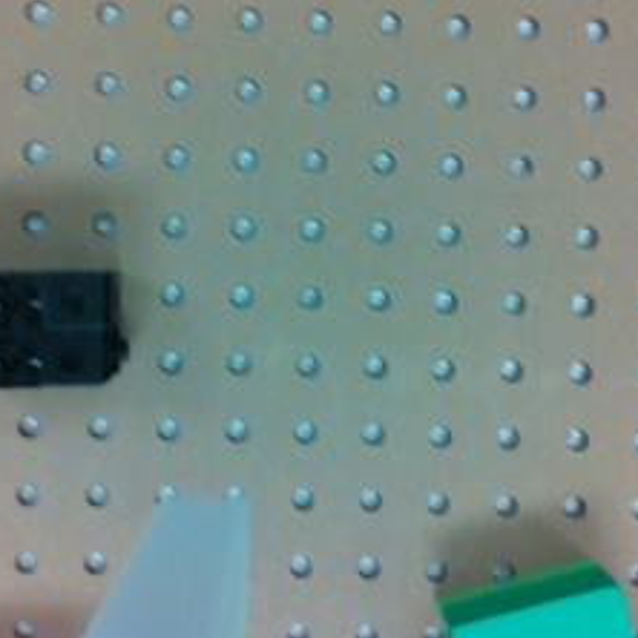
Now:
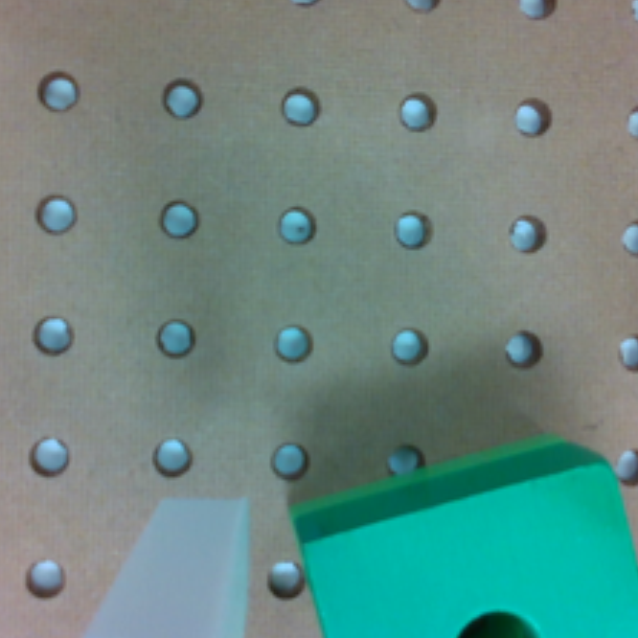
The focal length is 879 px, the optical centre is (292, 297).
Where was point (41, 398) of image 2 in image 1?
[297, 534]
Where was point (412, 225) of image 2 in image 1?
[508, 434]
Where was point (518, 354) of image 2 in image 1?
[572, 508]
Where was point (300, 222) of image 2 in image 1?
[441, 432]
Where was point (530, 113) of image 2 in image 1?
[579, 367]
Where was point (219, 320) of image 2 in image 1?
[396, 491]
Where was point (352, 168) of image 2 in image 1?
[472, 403]
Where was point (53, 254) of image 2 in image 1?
[303, 454]
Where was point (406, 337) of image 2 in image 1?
[504, 499]
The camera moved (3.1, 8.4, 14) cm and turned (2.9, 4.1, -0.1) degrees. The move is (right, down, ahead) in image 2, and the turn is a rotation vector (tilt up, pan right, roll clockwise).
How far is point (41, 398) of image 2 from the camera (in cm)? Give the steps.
Match in image 1: (297, 534)
Lens distortion: small
Corrected for the turn = (297, 534) rotated by (-2.9, -4.1, 0.1) degrees = (233, 583)
Shift in x = 233 - 41 = 192 px
Pixels from centre = 233 - 292 = -59 px
Depth = (focal length * move right - pixels from centre * move ahead) / shift = (879 * 3.1 - (-59) * 14) / 192 = (2724.9 - (-826)) / 192 = 3550.9 / 192 = 18.5 cm
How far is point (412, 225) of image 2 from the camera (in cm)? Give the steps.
Match in image 1: (508, 434)
Lens distortion: small
Corrected for the turn = (508, 434) rotated by (-2.9, -4.1, 0.1) degrees = (444, 478)
Shift in y = 478 - 225 = 253 px
Pixels from centre = 478 - 297 = 181 px
Depth = (focal length * move down - pixels from centre * move ahead) / shift = (879 * 8.4 - 181 * 14) / 253 = (7383.6 - 2534) / 253 = 4849.6 / 253 = 19.2 cm
